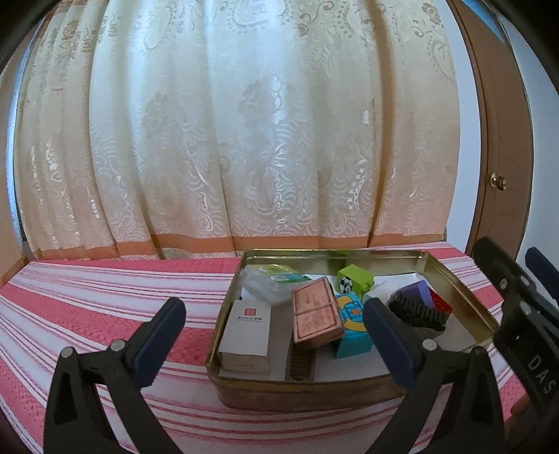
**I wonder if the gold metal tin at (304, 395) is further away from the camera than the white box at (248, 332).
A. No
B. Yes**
A

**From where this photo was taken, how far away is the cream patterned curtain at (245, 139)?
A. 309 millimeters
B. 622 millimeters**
A

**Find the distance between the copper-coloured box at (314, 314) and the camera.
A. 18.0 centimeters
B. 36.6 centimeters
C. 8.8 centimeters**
A

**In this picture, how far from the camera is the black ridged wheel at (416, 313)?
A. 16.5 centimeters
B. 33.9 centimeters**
A

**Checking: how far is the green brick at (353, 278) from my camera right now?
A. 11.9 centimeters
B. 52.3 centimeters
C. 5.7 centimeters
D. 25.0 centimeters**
D

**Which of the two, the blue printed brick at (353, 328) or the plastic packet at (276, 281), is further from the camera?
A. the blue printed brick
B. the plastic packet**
B

